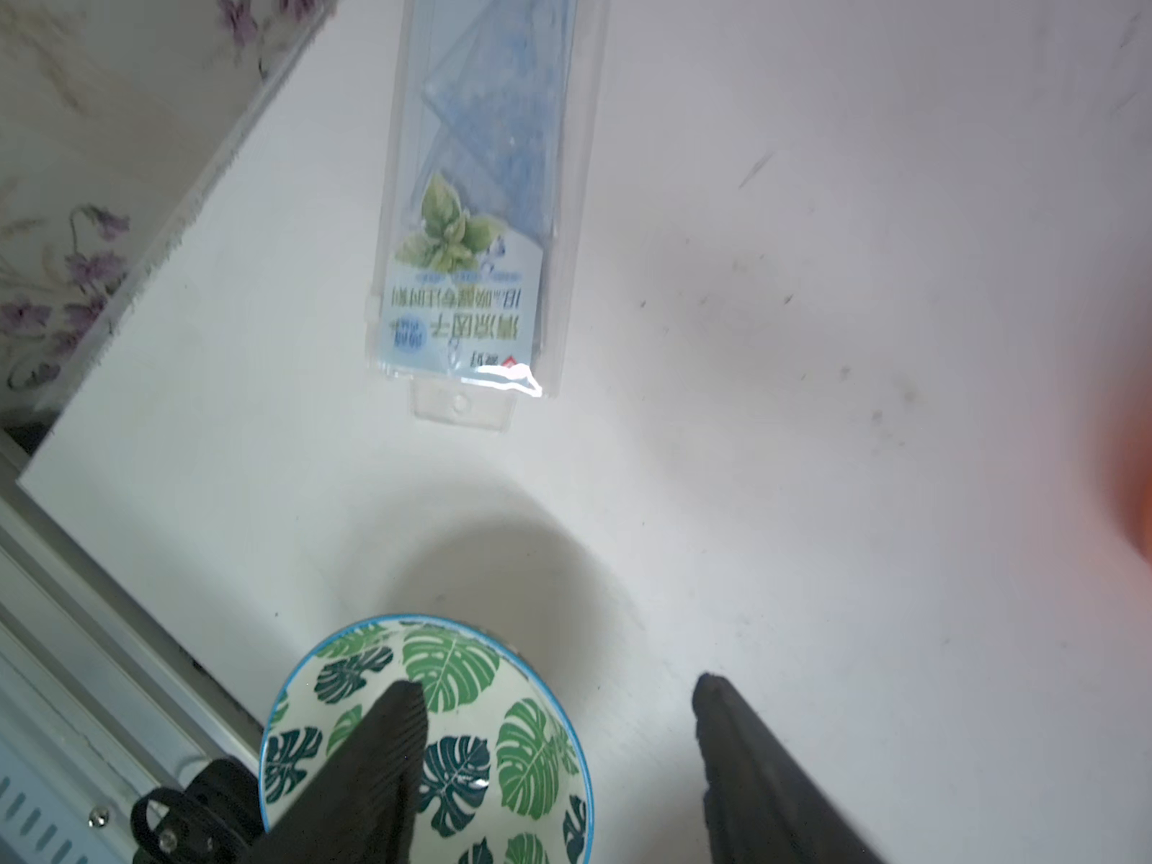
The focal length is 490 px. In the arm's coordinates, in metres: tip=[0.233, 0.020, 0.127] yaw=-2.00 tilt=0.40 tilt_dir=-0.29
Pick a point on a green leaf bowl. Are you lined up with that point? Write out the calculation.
Green leaf bowl: pixel (506, 800)
Spot straight below the gripper: (580, 528)
Error right in the picture ≈ -0.032 m
Error up in the picture ≈ -0.108 m
Picture right, in the arm's axes = (cos(yaw), sin(yaw)) = (cos(-2.00), sin(-2.00)) = (-0.416, -0.909)
Picture up, in the arm's axes = (-sin(yaw), cos(yaw)) = (0.909, -0.416)
Move = error right × picture right + error up × picture up = -0.032 × (-0.416, -0.909) + (-0.108) × (0.909, -0.416) = (-0.085, 0.074) m
Target = tip + move = (0.233, 0.020) + (-0.085, 0.074) = (0.148, 0.094) m
Length of the move = √((-0.085)² + 0.074²) = 0.113 m
Lined up (within 0.02 m)? 0.113 ≥ 0.02, so no
